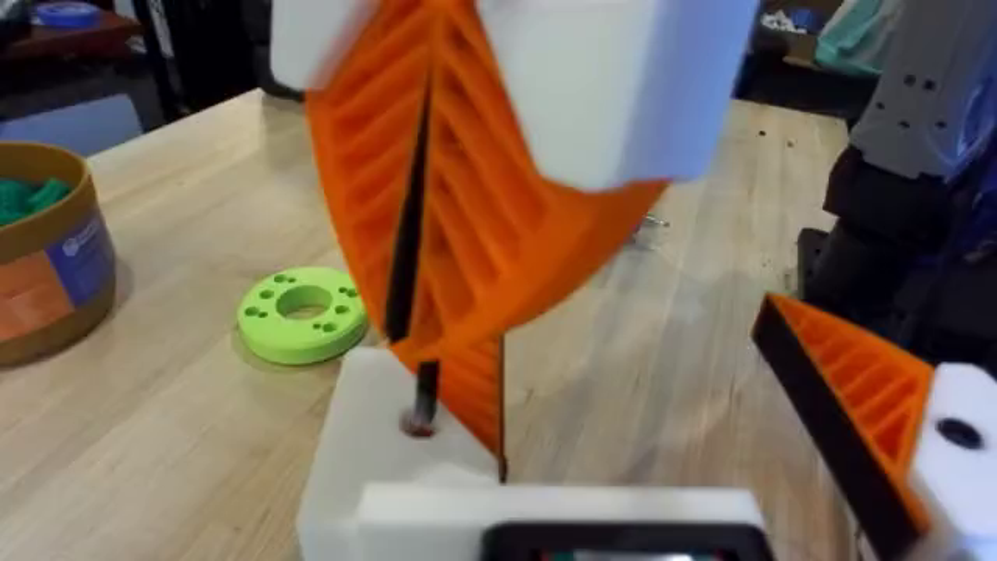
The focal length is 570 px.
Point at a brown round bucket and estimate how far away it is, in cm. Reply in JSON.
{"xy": [56, 250], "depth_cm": 34.2}
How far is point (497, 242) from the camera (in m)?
0.11
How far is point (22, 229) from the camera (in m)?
0.32
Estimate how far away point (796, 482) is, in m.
0.33
